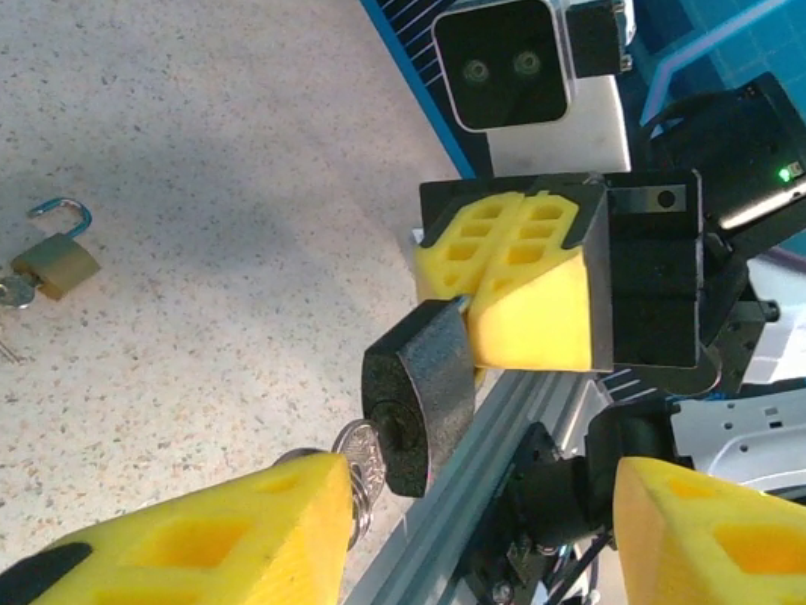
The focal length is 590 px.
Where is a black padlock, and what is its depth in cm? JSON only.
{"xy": [425, 390], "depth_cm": 11.5}
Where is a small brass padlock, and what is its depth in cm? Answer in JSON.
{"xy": [58, 260], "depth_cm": 26.1}
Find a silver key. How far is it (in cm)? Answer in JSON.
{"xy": [360, 463], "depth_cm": 10.6}
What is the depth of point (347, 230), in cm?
46.7
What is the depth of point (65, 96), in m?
0.31
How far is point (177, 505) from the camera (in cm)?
7.2
